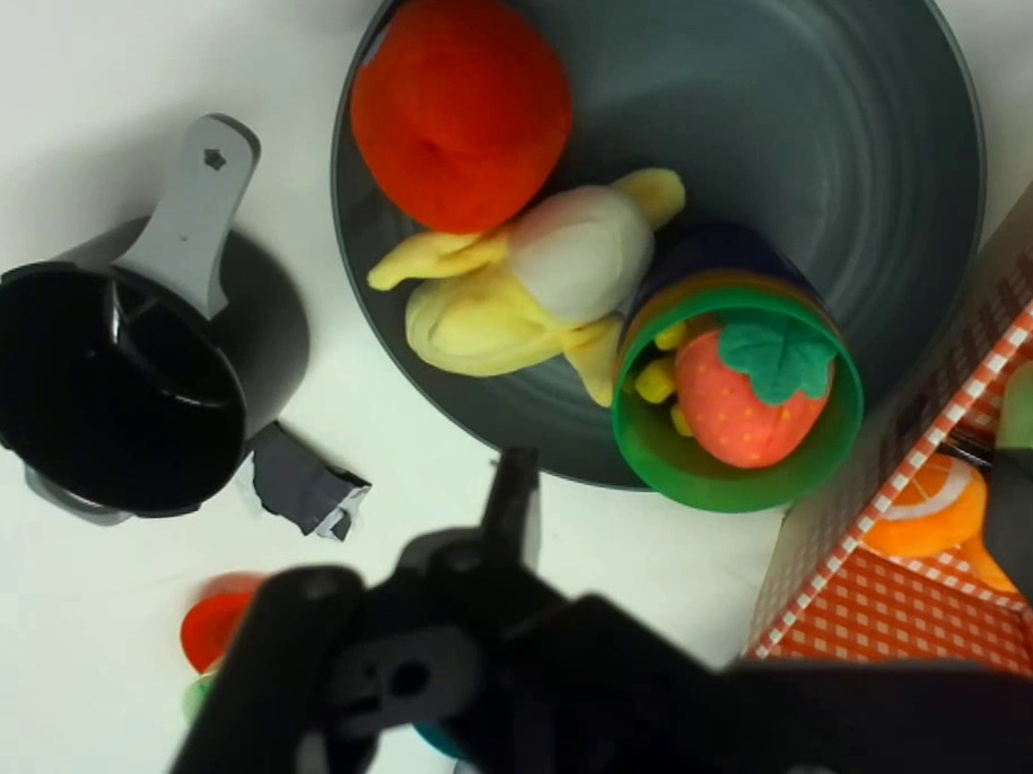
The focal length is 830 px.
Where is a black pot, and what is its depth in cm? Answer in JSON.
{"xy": [137, 349], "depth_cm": 40.4}
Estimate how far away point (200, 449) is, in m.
0.39
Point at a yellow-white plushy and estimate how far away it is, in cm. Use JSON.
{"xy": [528, 284], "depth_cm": 30.2}
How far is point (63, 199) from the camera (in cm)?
38.1
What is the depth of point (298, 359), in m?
0.39
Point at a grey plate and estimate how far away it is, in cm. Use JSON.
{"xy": [769, 76], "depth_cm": 32.1}
